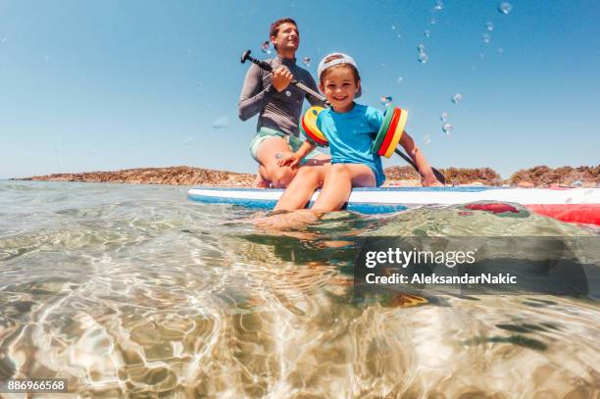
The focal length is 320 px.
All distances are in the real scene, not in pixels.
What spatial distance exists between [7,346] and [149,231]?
1.91 metres

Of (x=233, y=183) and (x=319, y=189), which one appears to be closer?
(x=319, y=189)

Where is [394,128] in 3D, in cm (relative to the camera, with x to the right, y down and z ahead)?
(109, -82, 374)

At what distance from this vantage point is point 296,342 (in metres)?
1.13

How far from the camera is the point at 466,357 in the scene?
1.01m

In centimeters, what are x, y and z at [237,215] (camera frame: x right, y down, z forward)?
(-82, 21, 427)

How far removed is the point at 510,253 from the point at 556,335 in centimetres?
92

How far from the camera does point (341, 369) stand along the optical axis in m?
1.03

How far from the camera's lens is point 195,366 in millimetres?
1051

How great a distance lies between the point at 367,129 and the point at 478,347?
3.23 meters

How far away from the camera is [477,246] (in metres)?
1.98

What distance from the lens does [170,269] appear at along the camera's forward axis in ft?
5.88

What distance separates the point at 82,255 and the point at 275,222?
1.40 m

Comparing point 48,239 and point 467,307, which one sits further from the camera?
point 48,239

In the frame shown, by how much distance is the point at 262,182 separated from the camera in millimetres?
5820

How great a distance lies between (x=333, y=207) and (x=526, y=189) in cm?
181

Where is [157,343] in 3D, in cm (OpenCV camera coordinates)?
(-49, 50, 111)

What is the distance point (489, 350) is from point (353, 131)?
3.25 m

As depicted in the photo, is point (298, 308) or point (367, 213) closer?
point (298, 308)

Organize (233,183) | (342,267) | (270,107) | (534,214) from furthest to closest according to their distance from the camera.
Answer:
(233,183)
(270,107)
(534,214)
(342,267)

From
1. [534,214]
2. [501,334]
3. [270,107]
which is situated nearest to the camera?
[501,334]

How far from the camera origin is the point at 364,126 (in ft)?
13.0

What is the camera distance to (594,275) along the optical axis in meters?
1.60
